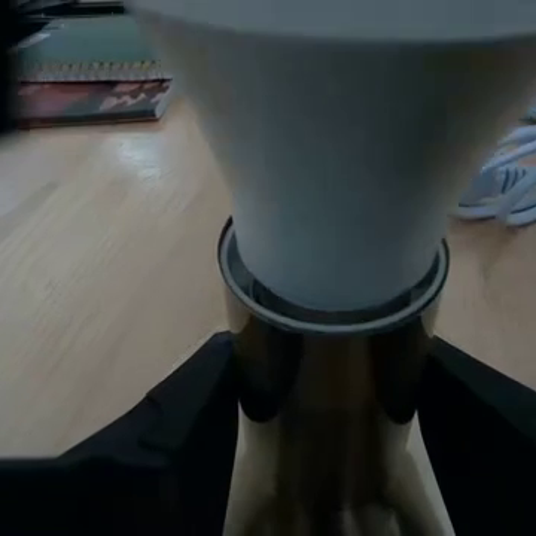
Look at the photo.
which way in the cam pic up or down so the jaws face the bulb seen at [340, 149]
up

